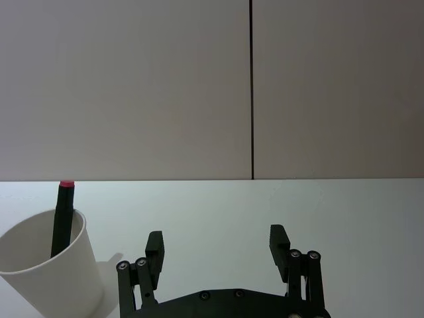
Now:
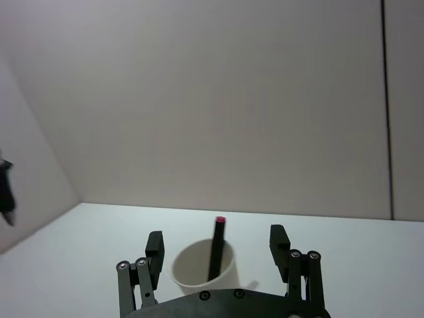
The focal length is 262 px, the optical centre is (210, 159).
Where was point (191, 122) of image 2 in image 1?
[64, 78]
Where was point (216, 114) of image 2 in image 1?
[96, 69]
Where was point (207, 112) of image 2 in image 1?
[84, 67]
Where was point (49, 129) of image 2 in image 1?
out of view
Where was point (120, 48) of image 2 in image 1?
out of view
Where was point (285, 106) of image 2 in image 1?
[174, 65]
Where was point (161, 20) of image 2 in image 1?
out of view
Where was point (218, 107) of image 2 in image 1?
[99, 61]
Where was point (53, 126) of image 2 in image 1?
out of view
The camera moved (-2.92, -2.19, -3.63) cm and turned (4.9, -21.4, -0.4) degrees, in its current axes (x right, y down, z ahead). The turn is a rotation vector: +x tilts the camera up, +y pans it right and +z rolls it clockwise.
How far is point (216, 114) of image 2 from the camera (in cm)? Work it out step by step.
Match in image 1: (96, 69)
Lens distortion: small
Without the rotation = (96, 69) rotated by (-4.9, 21.4, 0.4) degrees = (202, 99)
Parallax in y = 99 - 114 = -15 px
Pixels from centre = 99 - 159 = -60 px
Depth = (focal length * move down - pixels from centre * move ahead) / parallax = (262 * (-2.19) - (-60) * (-3.63)) / (-15) = (-573.78 - 217.8) / (-15) = -791.58 / (-15) = 52.8 cm
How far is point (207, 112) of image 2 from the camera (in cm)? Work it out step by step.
Match in image 1: (84, 67)
Lens distortion: small
Without the rotation = (84, 67) rotated by (-4.9, 21.4, 0.4) degrees = (192, 99)
Parallax in x = 192 - 207 = -15 px
Pixels from centre = 192 - 210 = -18 px
Depth = (focal length * move right - pixels from centre * move ahead) / parallax = (262 * (-2.92) - (-18) * (-3.63)) / (-15) = (-765.04 - 65.34) / (-15) = -830.38 / (-15) = 55.4 cm
